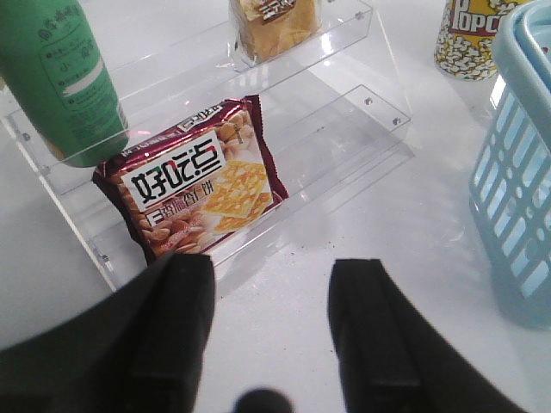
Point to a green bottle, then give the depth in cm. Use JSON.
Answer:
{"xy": [60, 77], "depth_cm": 27.5}

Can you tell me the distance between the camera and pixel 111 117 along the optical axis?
0.33 meters

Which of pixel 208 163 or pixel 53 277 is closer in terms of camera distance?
pixel 208 163

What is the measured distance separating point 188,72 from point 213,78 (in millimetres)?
37

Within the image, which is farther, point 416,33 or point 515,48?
point 416,33

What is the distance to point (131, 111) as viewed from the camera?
1.718ft

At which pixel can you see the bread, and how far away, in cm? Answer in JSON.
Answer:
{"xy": [275, 26], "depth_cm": 38.1}

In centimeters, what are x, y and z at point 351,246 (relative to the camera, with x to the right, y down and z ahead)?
(7.3, 5.7, 40.6)

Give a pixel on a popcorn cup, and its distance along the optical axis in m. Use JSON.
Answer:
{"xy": [469, 39], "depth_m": 0.508}

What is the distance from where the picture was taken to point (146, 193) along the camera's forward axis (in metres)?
0.32

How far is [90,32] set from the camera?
11.12 inches

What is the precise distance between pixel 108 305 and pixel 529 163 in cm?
31.7

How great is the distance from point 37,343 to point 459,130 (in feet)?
1.66

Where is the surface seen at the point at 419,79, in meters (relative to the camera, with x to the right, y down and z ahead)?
(0.188, -0.141, 0.555)

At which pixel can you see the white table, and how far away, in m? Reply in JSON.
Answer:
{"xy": [284, 285], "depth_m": 0.383}

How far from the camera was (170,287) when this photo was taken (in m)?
0.10

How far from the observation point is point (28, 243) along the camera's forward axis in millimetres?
415

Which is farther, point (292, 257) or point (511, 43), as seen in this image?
point (292, 257)

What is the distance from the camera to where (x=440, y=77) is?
1.827ft

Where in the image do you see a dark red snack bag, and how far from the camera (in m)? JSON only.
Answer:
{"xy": [191, 190], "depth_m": 0.339}

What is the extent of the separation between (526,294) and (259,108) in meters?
0.26

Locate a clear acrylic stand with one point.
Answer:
(344, 113)

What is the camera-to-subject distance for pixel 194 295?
97mm
